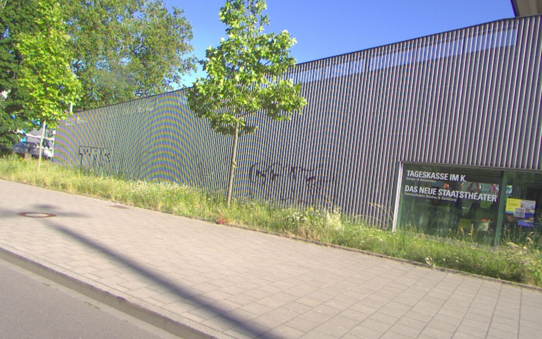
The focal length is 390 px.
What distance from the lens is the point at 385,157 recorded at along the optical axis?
15295 millimetres

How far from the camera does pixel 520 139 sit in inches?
490

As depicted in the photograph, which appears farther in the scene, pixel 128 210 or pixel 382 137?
pixel 382 137

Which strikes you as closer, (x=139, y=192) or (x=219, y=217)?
(x=219, y=217)

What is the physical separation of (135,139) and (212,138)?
7.18 m

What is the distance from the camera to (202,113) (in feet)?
40.6

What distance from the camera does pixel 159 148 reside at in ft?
80.0

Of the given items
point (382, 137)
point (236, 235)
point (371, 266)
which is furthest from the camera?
point (382, 137)

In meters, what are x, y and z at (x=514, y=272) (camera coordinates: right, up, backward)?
(4.72, -1.92, -7.29)

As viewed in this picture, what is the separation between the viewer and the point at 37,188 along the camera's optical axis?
51.5ft

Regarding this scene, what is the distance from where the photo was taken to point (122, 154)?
26827mm

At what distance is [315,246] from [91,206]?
23.6ft

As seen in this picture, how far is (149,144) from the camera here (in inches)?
988

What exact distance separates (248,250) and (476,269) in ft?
14.8

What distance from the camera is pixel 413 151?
14.6 m

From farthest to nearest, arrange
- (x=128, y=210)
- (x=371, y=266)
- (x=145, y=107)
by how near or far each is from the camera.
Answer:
(x=145, y=107) > (x=128, y=210) > (x=371, y=266)

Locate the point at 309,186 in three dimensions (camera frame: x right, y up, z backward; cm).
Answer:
(173, -72, -1737)

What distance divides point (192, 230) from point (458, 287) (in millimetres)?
5823

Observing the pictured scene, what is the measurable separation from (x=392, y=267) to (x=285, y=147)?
38.1ft

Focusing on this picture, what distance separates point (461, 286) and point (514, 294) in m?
0.83

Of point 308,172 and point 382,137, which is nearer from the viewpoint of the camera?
point 382,137

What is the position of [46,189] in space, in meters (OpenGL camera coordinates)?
(-8.68, -0.76, -15.55)

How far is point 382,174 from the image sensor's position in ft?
50.1
